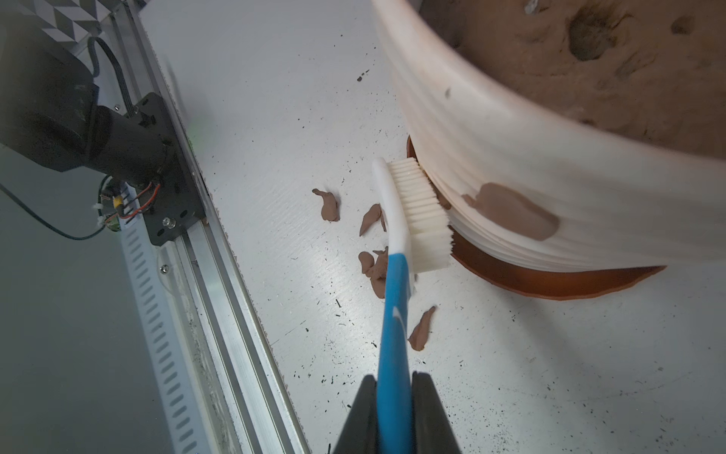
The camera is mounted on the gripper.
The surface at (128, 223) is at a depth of 0.308 m.
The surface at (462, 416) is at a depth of 0.192 m.
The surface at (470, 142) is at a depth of 0.069 m.
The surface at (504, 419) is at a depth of 0.185 m.
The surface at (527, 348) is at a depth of 0.190 m.
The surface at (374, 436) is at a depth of 0.064 m.
